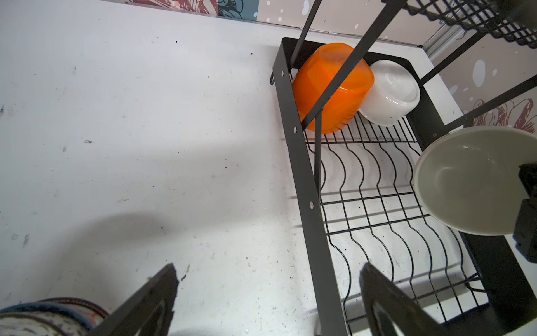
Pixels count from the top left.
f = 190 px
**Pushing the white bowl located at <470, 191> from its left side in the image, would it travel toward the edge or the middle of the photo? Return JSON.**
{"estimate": "the edge"}

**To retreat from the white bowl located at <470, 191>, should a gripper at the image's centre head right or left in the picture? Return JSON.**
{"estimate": "left"}

